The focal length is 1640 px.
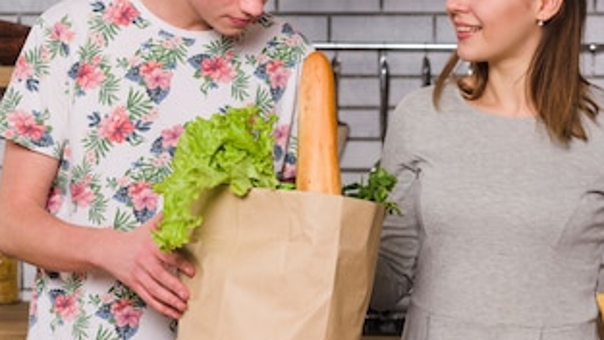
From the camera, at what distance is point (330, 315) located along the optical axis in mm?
2246

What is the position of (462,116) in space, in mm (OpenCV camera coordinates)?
(288, -96, 2983)

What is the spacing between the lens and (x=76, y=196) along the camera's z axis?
280 centimetres

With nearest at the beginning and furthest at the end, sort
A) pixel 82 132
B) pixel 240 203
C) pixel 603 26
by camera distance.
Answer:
pixel 240 203
pixel 82 132
pixel 603 26

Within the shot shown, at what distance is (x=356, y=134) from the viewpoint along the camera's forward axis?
494 cm

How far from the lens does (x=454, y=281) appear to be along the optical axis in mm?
2922

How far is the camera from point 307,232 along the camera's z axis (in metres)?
2.23

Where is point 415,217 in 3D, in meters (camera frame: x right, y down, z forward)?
(0.20, 0.09, 2.98)

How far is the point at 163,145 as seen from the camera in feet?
9.18

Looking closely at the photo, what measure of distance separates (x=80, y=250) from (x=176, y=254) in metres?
0.31

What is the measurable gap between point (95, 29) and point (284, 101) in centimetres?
35

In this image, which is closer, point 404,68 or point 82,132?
point 82,132

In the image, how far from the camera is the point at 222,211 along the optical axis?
225 cm

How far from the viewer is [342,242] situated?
223cm

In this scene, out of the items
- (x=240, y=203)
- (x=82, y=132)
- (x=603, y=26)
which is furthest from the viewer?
(x=603, y=26)

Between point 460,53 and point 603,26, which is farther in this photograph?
point 603,26

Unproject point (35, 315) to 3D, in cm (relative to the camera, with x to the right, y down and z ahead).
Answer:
(-47, 26, 288)

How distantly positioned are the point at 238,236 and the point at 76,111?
0.64 metres

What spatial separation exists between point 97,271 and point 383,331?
64.4 inches

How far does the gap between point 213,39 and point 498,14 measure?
51 centimetres

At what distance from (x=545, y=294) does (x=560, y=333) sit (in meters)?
0.07

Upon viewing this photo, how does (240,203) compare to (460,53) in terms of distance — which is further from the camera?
(460,53)

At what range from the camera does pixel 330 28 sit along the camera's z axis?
16.2 feet
